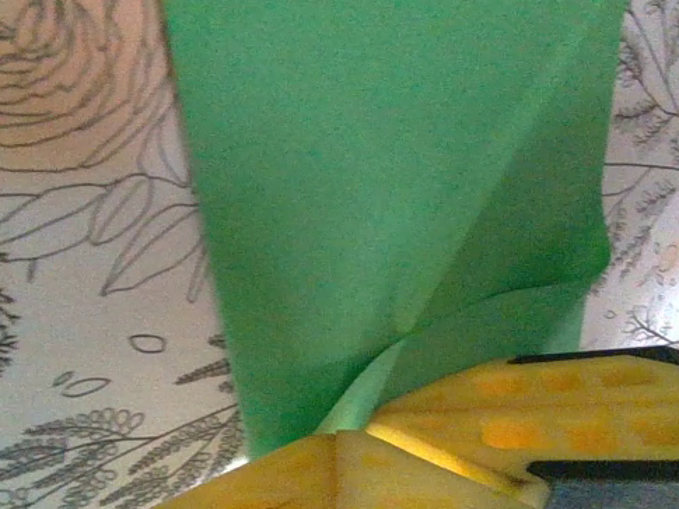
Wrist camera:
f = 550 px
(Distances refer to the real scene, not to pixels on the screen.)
| the spot at 125,195–the spot at 283,60 distance | 2.9 cm. |
| sensor-to-spot at 86,508 distance | 8.3 cm. |
| the spot at 125,195 z-depth | 7.1 cm. |
| true distance the spot at 234,392 to the spot at 248,206 | 3.2 cm. |
| the spot at 31,501 distance from viewpoint | 7.7 cm. |
| the spot at 182,487 / the spot at 86,508 distance | 1.6 cm. |
| lens-to-spot at 182,487 distance | 9.2 cm. |
